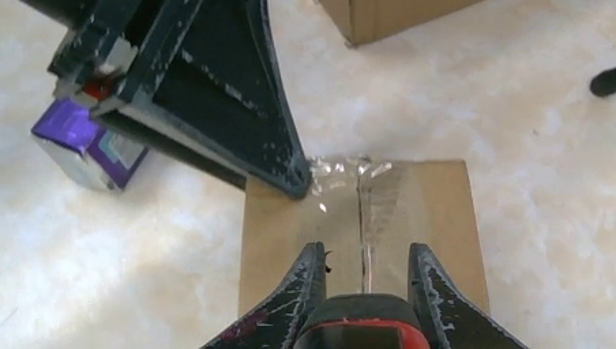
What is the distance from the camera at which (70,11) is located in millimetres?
212

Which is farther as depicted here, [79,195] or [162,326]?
[79,195]

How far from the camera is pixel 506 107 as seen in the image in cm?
40.4

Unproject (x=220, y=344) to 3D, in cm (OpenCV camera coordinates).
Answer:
(-1.2, 2.5, 8.8)

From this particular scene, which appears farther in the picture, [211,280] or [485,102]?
[485,102]

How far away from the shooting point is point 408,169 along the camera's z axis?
249 mm

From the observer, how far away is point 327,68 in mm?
431

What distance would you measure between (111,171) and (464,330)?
32.1cm

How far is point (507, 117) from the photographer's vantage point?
40.0 cm

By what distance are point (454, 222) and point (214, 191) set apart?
19.4cm

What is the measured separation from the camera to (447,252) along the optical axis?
0.23 meters

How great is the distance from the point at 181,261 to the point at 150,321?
0.126ft

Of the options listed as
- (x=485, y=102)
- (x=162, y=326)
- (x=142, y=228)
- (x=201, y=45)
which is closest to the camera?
(x=201, y=45)

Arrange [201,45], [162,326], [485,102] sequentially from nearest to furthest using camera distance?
[201,45] < [162,326] < [485,102]

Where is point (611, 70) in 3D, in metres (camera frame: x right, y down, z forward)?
(0.211, -0.073, 0.385)

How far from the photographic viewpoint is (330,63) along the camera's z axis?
433 millimetres

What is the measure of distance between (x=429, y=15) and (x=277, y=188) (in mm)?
261

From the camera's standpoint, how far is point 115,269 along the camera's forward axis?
36.9 centimetres

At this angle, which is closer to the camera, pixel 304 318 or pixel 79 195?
pixel 304 318

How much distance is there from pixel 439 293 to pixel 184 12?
0.14 metres

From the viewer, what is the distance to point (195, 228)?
377mm

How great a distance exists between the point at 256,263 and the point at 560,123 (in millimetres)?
264

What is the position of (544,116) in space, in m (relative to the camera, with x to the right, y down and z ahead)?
(0.167, -0.041, 0.398)
